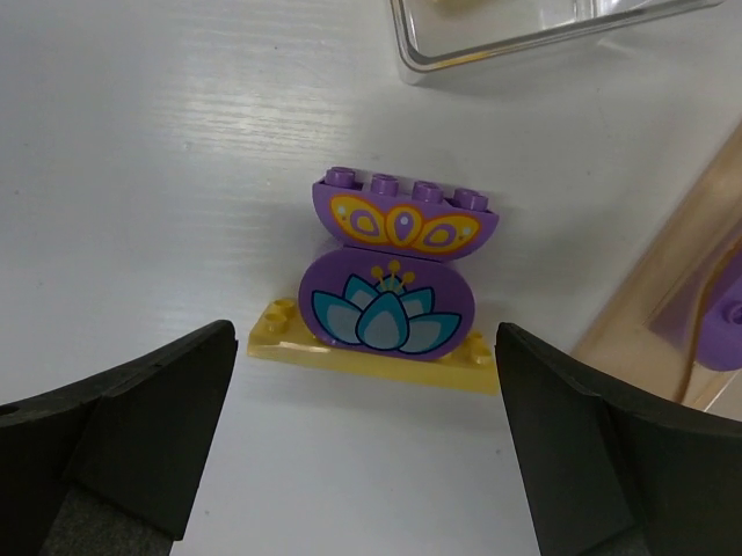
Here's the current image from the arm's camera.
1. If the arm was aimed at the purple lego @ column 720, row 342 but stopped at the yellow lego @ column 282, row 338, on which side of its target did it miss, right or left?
Left.
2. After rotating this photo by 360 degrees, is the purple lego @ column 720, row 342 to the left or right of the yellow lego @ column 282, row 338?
Right.
